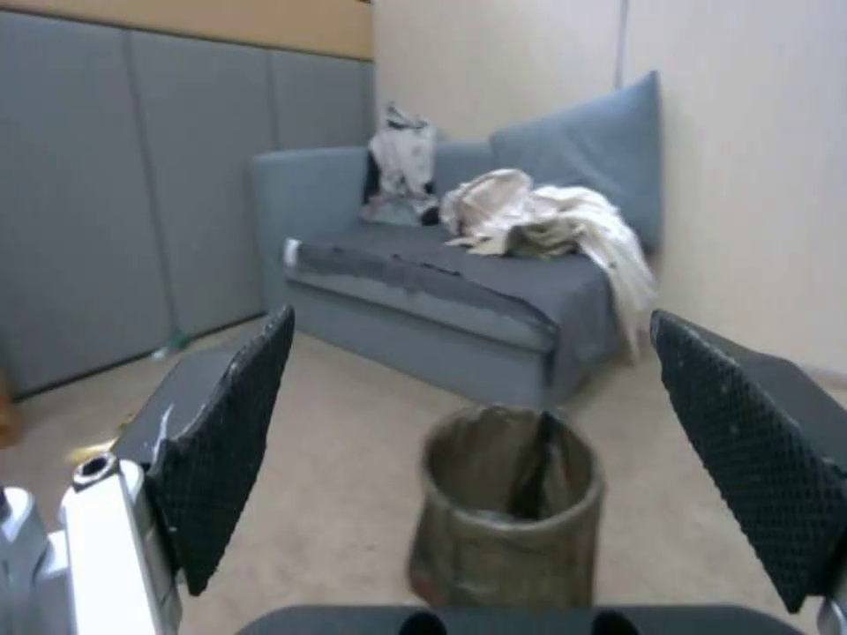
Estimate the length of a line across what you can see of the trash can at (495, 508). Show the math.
Real size ≈ 21.3 cm
Edge pixels: (423, 502), (600, 519)
Size in the image = √((600 − 423)² + (519 − 502)²) = 178 px
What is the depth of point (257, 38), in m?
1.85
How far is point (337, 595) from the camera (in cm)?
74.9
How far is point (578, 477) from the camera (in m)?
0.63
